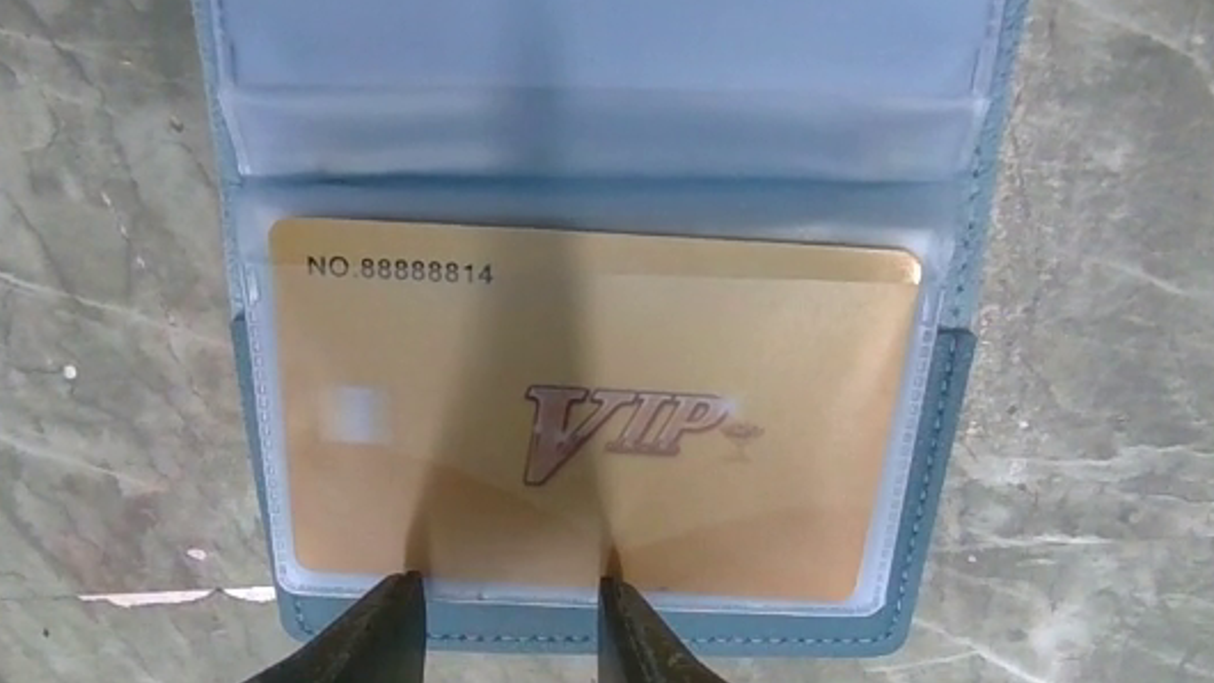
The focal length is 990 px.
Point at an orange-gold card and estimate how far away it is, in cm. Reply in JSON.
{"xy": [589, 406], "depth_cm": 13.9}
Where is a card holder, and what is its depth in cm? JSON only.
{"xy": [427, 179], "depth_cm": 12.7}
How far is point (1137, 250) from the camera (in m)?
0.135
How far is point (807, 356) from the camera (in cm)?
13.4
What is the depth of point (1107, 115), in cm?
12.7
